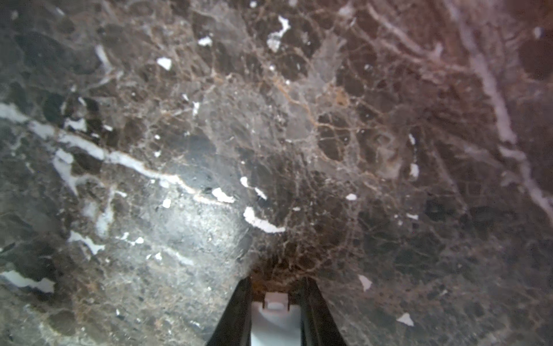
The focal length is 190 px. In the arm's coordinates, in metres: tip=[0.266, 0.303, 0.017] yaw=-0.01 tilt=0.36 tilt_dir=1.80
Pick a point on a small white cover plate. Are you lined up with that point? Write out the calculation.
Small white cover plate: at (275, 321)
Where the gripper would land: (272, 284)
Offset right in the image ≈ 0.001 m
Offset up in the image ≈ -0.017 m
Image right, in the arm's axes = (cos(yaw), sin(yaw)) = (cos(-0.01), sin(-0.01)) = (1.000, -0.010)
Image up, in the arm's axes = (-sin(yaw), cos(yaw)) = (0.010, 1.000)
Move = offset right × image right + offset up × image up = 0.001 × (1.000, -0.010) + (-0.017) × (0.010, 1.000) = (0.001, -0.017) m
Goal = tip + move = (0.266, 0.303) + (0.001, -0.017) = (0.267, 0.286) m
Length of the move = √(0.001² + (-0.017)²) = 0.017 m
Lined up (within 0.02 m)? 0.017 < 0.02, so yes
